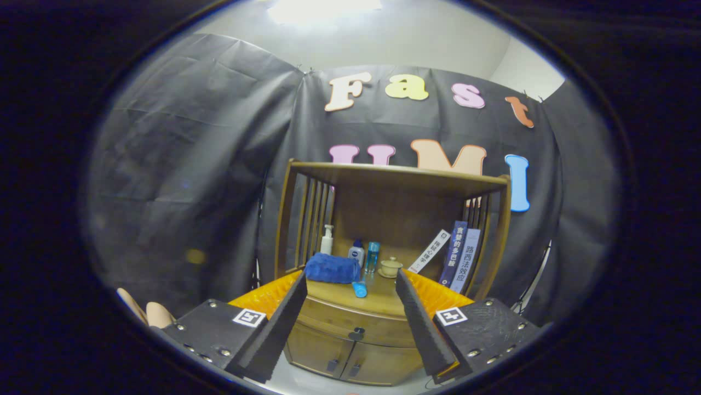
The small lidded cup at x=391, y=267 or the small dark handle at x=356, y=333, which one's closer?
The nearer to the camera, of the small dark handle at x=356, y=333 and the small lidded cup at x=391, y=267, is the small dark handle.
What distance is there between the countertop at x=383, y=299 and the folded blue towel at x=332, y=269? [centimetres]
The distance of the countertop at x=383, y=299 from the folded blue towel at x=332, y=269 is about 18.3 centimeters.
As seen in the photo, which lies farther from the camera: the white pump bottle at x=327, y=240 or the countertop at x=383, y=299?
In this photo, of the white pump bottle at x=327, y=240 and the countertop at x=383, y=299, the more distant one is the white pump bottle.
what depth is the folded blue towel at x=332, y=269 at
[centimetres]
The camera depth at the folded blue towel at x=332, y=269 is 50.1 centimeters.
